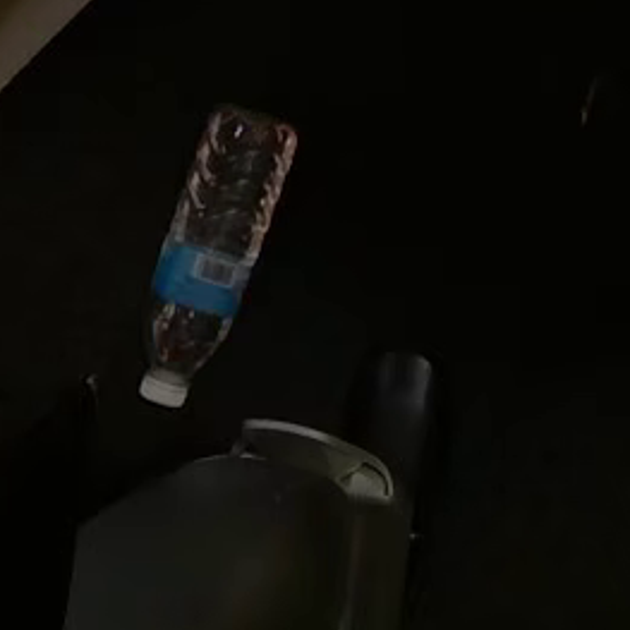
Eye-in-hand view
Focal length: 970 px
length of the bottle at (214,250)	0.20 m
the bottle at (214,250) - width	0.06 m
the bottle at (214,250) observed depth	0.62 m
